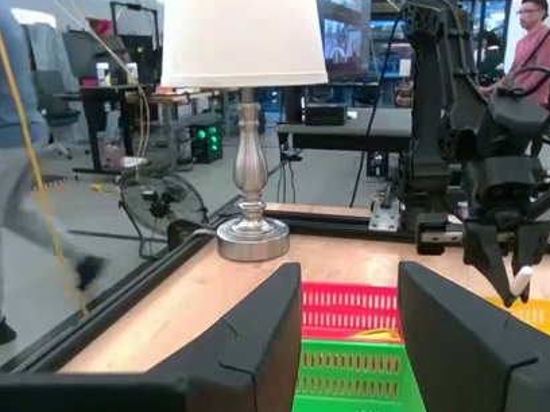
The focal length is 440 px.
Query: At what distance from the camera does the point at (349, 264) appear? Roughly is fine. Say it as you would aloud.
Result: sixty-eight centimetres
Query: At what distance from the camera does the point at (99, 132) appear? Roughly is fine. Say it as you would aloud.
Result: four hundred five centimetres
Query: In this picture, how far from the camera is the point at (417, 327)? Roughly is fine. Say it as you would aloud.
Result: nine centimetres
